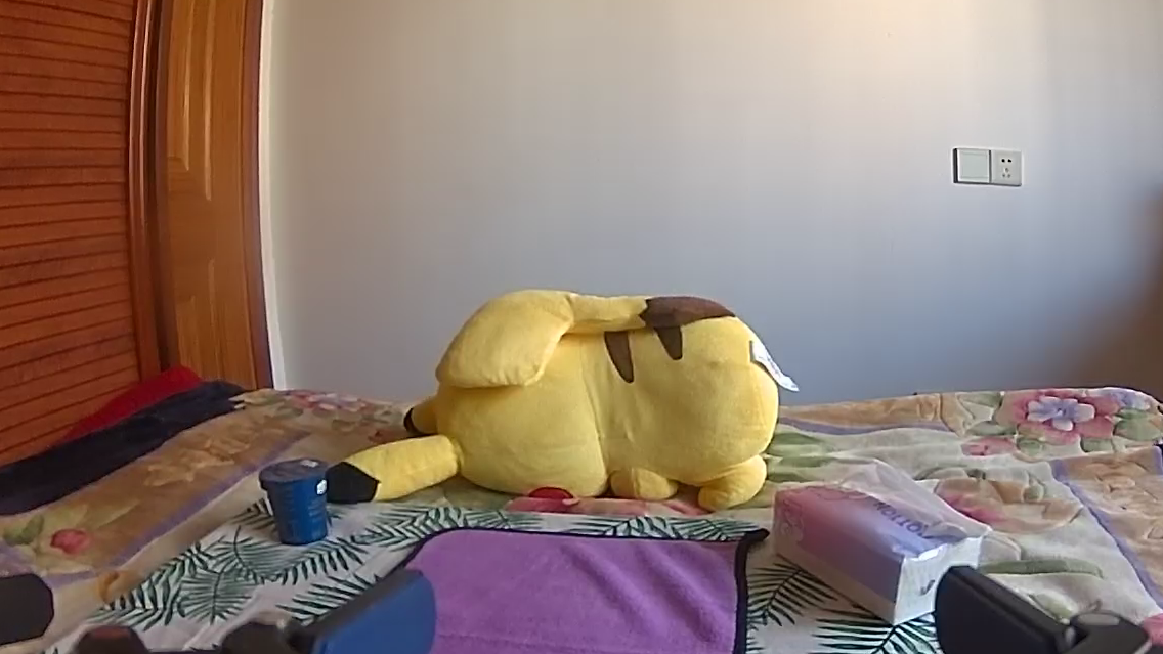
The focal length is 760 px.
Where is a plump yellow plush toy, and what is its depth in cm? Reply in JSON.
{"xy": [636, 396], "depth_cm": 81.5}
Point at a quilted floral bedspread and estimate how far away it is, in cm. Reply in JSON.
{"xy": [1085, 512], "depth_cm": 72.9}
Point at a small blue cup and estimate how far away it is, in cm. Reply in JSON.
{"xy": [295, 484], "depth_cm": 62.0}
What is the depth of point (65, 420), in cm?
76.5
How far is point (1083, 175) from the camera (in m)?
1.643
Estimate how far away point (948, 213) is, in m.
1.719
